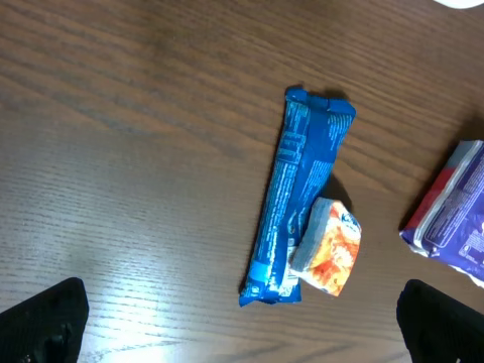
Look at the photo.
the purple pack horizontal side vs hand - right
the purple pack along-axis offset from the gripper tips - 7.3 inches
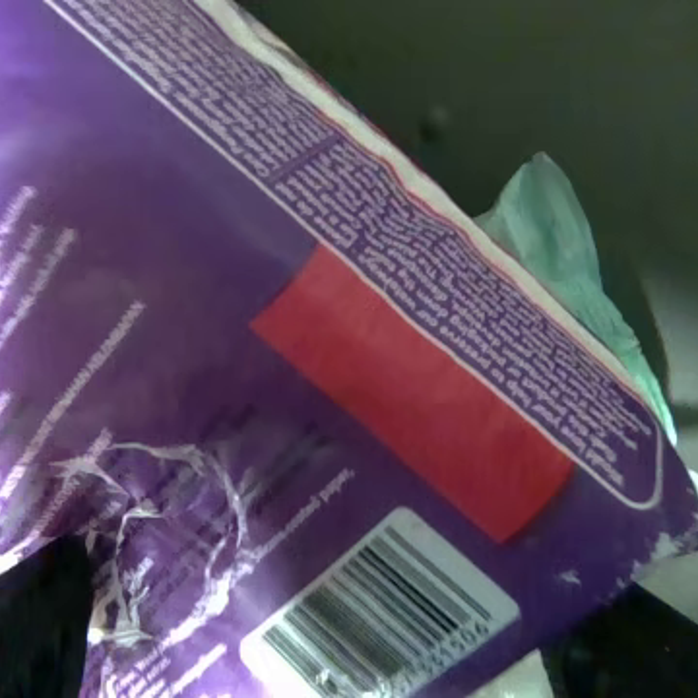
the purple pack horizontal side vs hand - left
